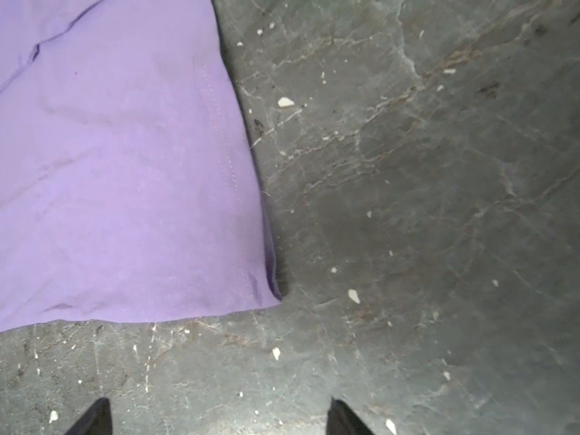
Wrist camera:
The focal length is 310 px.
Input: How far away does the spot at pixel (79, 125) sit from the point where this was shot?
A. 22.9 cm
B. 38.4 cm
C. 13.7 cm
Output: A
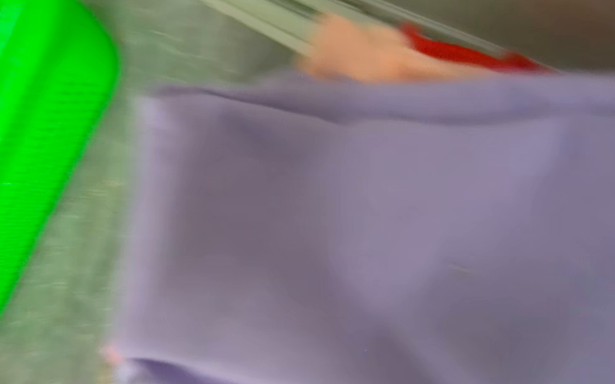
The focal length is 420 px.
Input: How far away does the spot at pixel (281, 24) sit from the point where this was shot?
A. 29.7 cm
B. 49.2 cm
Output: A
